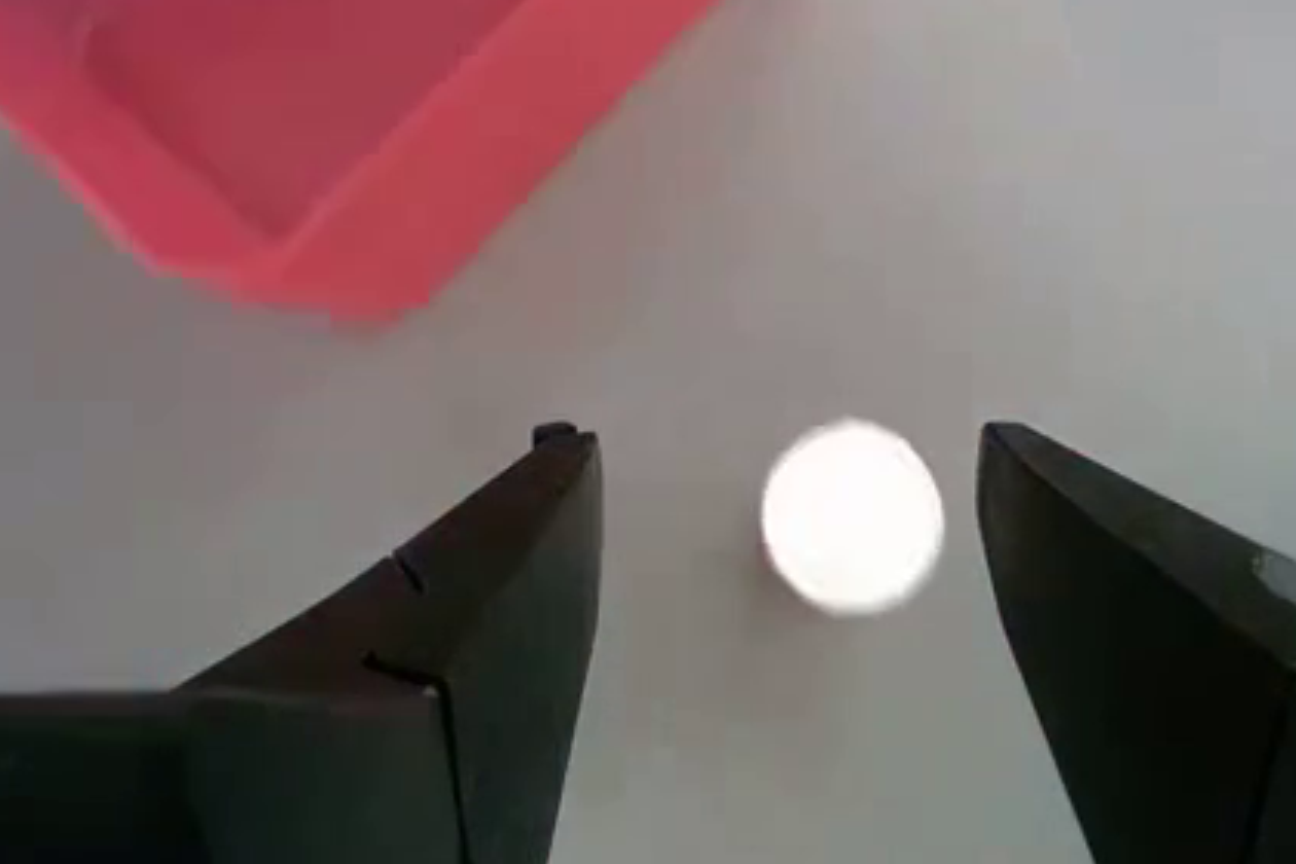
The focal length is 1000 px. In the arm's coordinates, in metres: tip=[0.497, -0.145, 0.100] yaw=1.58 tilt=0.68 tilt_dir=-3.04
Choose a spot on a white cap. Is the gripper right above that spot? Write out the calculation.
White cap: pixel (853, 516)
Going straight down, the gripper lands at: (812, 516)
Gap right in the picture ≈ 0.006 m
Gap up in the picture ≈ -0.001 m
Picture right, in the arm's axes = (cos(yaw), sin(yaw)) = (cos(1.58), sin(1.58)) = (-0.009, 1.000)
Picture up, in the arm's axes = (-sin(yaw), cos(yaw)) = (-1.000, -0.009)
Move = gap right × picture right + gap up × picture up = 0.006 × (-0.009, 1.000) + (-0.001) × (-1.000, -0.009) = (0.001, 0.006) m
Target = tip + move = (0.497, -0.145) + (0.001, 0.006) = (0.498, -0.139) m
Length of the move = √(0.001² + 0.006²) = 0.006 m
Lined up (within 0.02 m)? 0.006 < 0.02, so yes
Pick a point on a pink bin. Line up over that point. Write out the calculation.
Pink bin: pixel (325, 38)
Going straight down, the gripper lands at: (812, 516)
Gap right in the picture ≈ -0.109 m
Gap up in the picture ≈ 0.112 m
Picture right, in the arm's axes = (cos(yaw), sin(yaw)) = (cos(1.58), sin(1.58)) = (-0.009, 1.000)
Picture up, in the arm's axes = (-sin(yaw), cos(yaw)) = (-1.000, -0.009)
Move = gap right × picture right + gap up × picture up = -0.109 × (-0.009, 1.000) + 0.112 × (-1.000, -0.009) = (-0.111, -0.110) m
Target = tip + move = (0.497, -0.145) + (-0.111, -0.110) = (0.386, -0.255) m
Length of the move = √((-0.111)² + (-0.110)²) = 0.156 m
Already lined up (within 0.02 m)? 0.156 ≥ 0.02, so no
